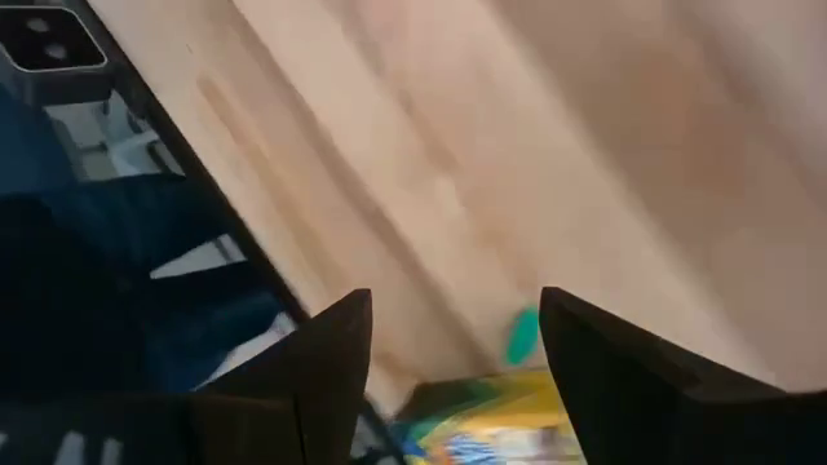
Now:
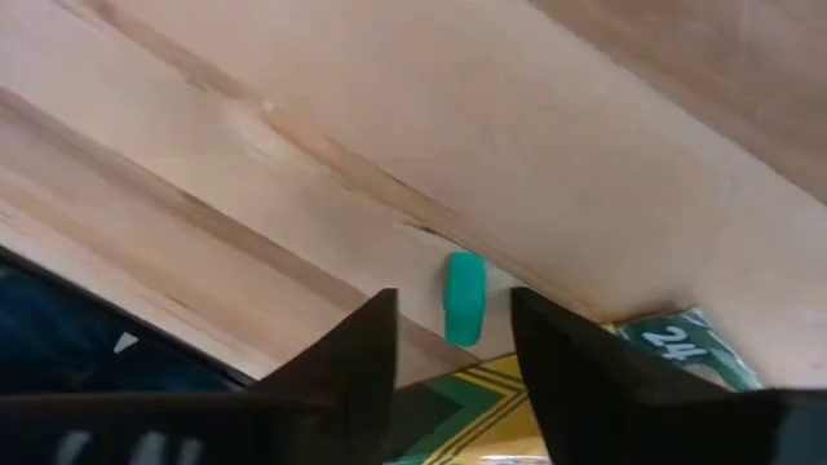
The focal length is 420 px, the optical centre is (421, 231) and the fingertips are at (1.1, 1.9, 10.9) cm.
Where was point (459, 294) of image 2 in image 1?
[518, 332]
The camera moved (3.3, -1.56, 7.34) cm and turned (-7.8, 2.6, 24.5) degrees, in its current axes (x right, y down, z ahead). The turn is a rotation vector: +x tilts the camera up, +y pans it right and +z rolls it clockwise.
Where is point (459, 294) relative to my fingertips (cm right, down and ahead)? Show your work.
Match in image 1: (518, 332)
Lens distortion: small
Corrected for the turn = (518, 332) rotated by (7.8, -2.6, -24.5) degrees = (518, 230)
Parallax in y = 230 − 294 = -64 px
Pixels from centre = 230 − 231 = -1 px
Depth = (focal length × move down − pixels from centre × move ahead) ÷ parallax = (420 × (-1.56) − (-1) × 7.34) ÷ (-64) = (-655.2 − (-7.34)) ÷ (-64) = -647.86 ÷ (-64) = 10.1 cm
Right of the camera = (x − centre x) × depth ÷ focal length = (459 − 421) × 10.1 ÷ 420 = 0.9 cm
Down from the camera = (y − centre y) × depth ÷ focal length = (294 − 231) × 10.1 ÷ 420 = 1.5 cm
Offset = (right, down, depth) − fingertips = (0.9, 1.5, 10.1) − (1.1, 1.9, 10.9) = (-0.2, -0.4, -0.8) cm
Is that point where the fingertips would close? yes
